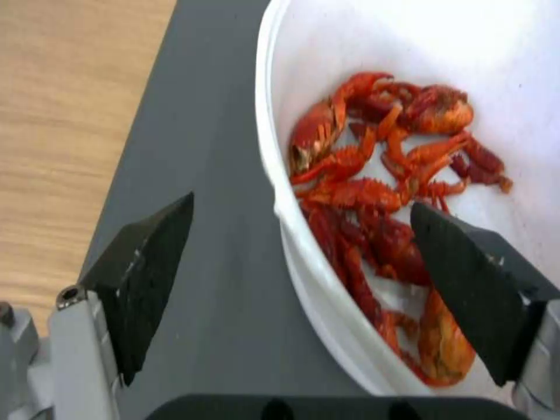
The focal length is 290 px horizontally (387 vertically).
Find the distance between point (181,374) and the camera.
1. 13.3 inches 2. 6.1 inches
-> 2. 6.1 inches
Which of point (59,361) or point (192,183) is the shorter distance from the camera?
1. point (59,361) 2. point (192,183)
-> 1. point (59,361)
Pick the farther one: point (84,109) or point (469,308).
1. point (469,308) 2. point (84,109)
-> 2. point (84,109)
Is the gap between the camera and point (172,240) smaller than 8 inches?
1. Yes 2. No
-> 1. Yes
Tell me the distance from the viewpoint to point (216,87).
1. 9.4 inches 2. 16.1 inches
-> 1. 9.4 inches
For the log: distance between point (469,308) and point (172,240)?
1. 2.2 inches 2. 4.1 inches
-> 2. 4.1 inches
